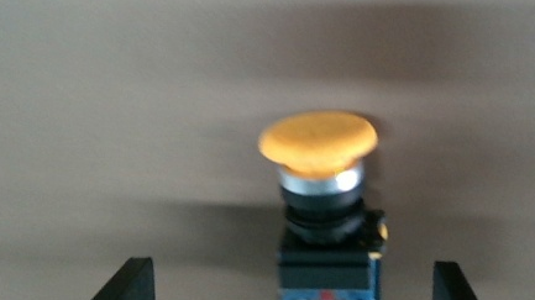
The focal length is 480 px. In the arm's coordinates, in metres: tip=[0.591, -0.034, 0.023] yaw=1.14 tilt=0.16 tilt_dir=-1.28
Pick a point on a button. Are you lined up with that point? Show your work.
Button: pixel (323, 229)
Spot straight below the gripper: (298, 272)
Gap right in the image ~ 0.009 m
Gap up in the image ~ 0.015 m
Image right, in the arm's axes = (cos(yaw), sin(yaw)) = (cos(1.14), sin(1.14)) = (0.418, 0.909)
Image up, in the arm's axes = (-sin(yaw), cos(yaw)) = (-0.909, 0.418)
Move = gap right * image right + gap up * image up = 0.009 * (0.418, 0.909) + 0.015 * (-0.909, 0.418) = (-0.010, 0.014) m
New position = tip + move = (0.591, -0.034) + (-0.010, 0.014) = (0.581, -0.020) m
Distance to move = sqrt((-0.010)**2 + 0.014**2) = 0.017 m
Lined up (within 0.02 m)? 0.017 < 0.02, so yes
